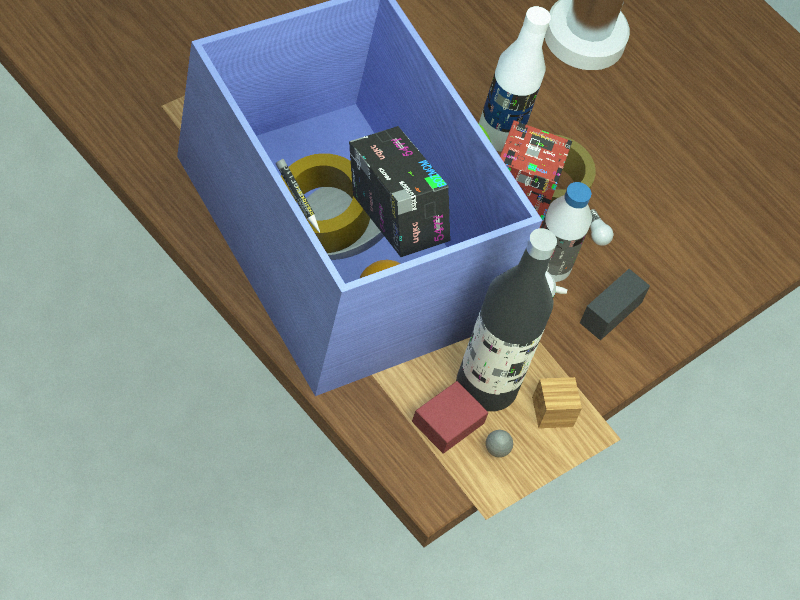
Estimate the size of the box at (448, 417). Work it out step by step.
Real size ~ 7.4 cm
Endpoints: (425, 435), (474, 398)
Size in the image = sqrt((474 - 425)**2 + (435 - 398)**2) = 61 px
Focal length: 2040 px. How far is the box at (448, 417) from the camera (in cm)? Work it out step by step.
Depth = focal length * real size / size in the image = 2040 * 7.4 / 61 = 247.5 cm
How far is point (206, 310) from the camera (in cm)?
344.7
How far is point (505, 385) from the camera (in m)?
2.373
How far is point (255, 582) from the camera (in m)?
3.182
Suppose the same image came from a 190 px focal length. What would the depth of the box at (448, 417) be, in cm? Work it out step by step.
Depth = focal length * real size / size in the image = 190 * 7.4 / 61 = 23.0 cm
